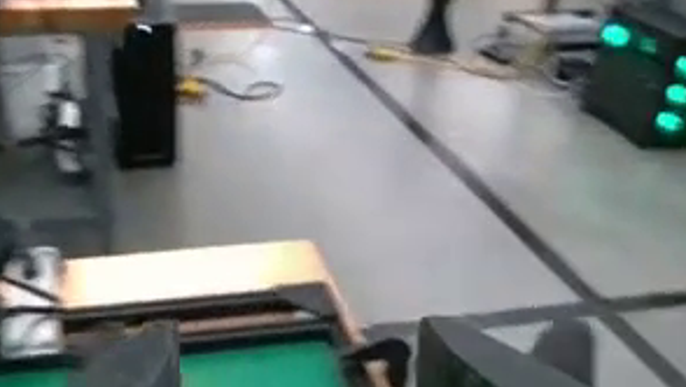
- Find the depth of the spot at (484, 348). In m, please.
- 0.09 m
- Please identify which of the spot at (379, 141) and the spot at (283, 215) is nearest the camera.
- the spot at (283, 215)
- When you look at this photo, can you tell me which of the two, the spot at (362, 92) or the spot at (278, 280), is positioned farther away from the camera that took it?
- the spot at (362, 92)
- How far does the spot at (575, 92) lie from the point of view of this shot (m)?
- 3.84 m
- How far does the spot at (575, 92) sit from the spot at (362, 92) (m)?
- 1.01 m
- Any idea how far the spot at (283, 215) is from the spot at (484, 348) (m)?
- 2.55 m
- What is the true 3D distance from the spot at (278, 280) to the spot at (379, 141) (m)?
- 2.39 m
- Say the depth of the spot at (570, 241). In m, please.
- 2.67 m
